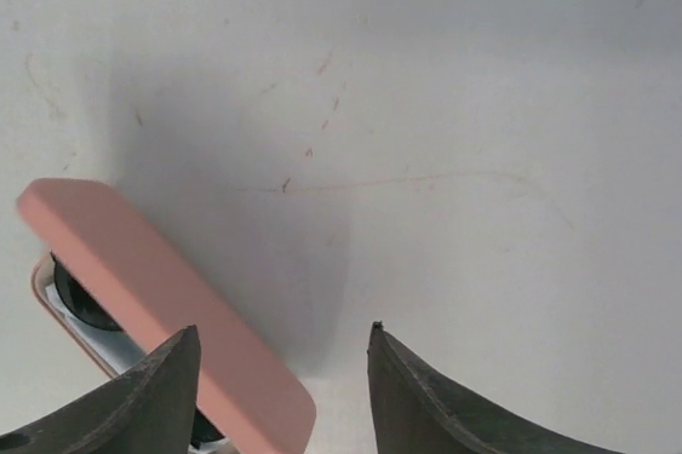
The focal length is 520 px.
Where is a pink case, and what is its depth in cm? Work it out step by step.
Position in the image: (110, 248)
Edges: (46, 179), (303, 451)
Span in pixels = sqrt((303 - 46)^2 + (451 - 179)^2) = 374 px
True span: about 15.9 cm
Distance = focal length * true span / span in pixels = 520 * 15.9 / 374 = 22.1 cm
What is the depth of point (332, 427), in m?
0.29
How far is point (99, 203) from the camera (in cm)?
24.6
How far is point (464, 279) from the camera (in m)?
0.26
